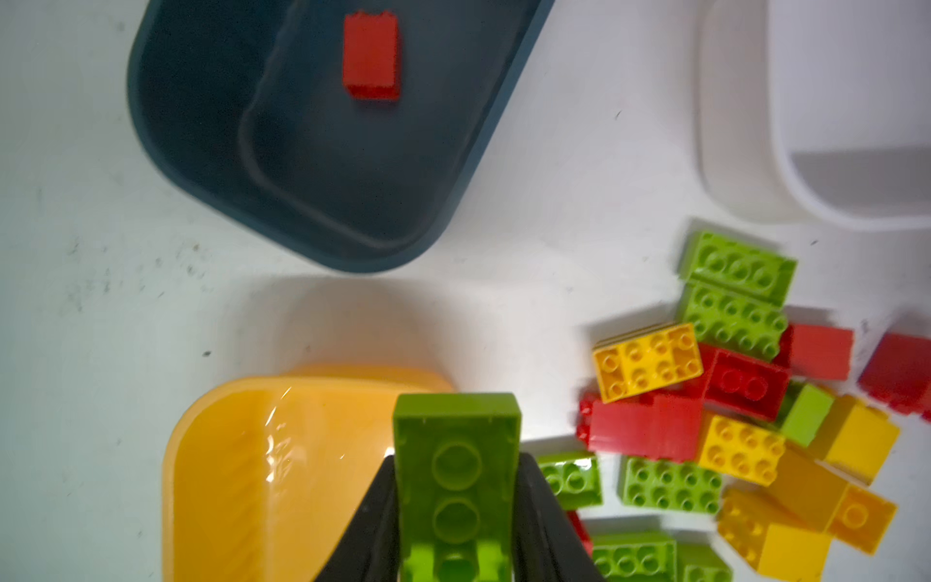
Q1. Would a robot be mistaken if it reported that the lime-green oblong plastic brick at <657, 483> appears left of the green brick at <457, 433> in the camera image?
A1. yes

Q2. To centre the lime-green oblong plastic brick at <657, 483>, which direction would be counterproductive to pan, left or right?
A2. left

Q3. If pixel size alone were used to judge real size, would that method overestimate or underestimate the red lego at <370, 31> relative to the green brick at <457, 433>?
A3. underestimate

